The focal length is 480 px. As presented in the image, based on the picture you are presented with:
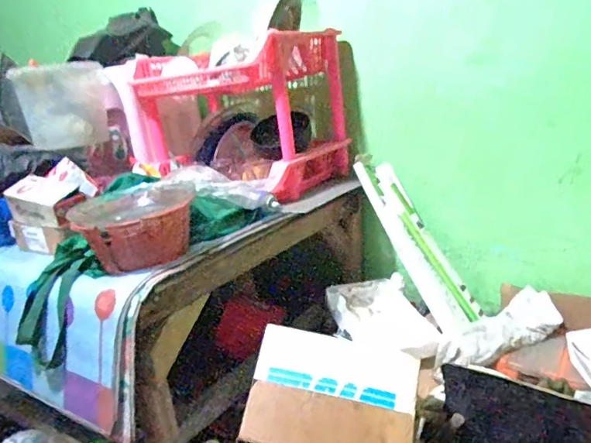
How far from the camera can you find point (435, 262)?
1119 millimetres

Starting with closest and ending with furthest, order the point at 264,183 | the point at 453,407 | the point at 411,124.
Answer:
the point at 453,407 < the point at 264,183 < the point at 411,124

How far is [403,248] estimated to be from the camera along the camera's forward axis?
113.1cm

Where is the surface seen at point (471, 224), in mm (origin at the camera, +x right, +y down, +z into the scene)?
(413, 8, 1125)

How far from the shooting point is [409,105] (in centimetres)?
113.0

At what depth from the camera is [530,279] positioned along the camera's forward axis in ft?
3.495

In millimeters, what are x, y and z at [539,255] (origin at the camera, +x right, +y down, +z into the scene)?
(532, 74, 1044)

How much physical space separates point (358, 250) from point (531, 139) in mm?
494

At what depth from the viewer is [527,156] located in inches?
39.72

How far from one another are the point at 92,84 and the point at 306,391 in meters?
0.883

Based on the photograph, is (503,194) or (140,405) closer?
(140,405)

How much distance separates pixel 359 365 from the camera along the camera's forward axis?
814 mm

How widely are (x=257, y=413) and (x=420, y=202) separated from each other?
2.148 ft

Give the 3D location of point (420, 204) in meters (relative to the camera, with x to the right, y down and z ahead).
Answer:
(0.307, -0.041, 1.180)

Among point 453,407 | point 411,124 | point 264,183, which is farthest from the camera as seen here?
point 411,124

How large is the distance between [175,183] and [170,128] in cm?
38.4

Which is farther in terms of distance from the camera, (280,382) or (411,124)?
(411,124)

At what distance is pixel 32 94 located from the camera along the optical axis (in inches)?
43.64

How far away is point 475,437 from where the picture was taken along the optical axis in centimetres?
83.6

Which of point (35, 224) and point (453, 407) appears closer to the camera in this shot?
point (453, 407)

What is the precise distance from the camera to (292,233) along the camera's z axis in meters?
1.028

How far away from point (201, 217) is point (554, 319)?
0.773 metres

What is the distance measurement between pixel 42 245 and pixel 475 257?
3.157ft
